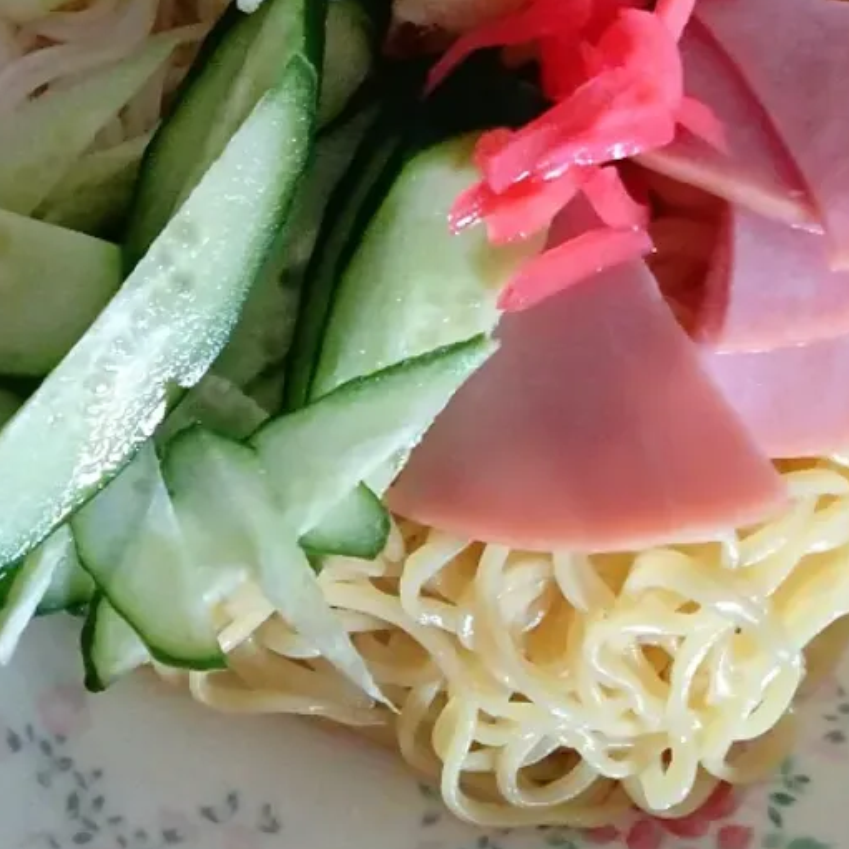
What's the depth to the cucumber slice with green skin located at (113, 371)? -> Approx. 27 cm
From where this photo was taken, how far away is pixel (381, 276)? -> Approx. 28 cm
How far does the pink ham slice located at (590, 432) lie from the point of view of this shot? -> Approx. 29 cm
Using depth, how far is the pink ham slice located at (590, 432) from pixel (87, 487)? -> Approx. 6 cm
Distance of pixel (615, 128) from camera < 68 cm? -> Yes
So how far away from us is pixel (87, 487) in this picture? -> Approx. 27 cm
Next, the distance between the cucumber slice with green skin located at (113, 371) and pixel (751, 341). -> Approx. 8 cm
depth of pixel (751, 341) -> Approx. 30 cm
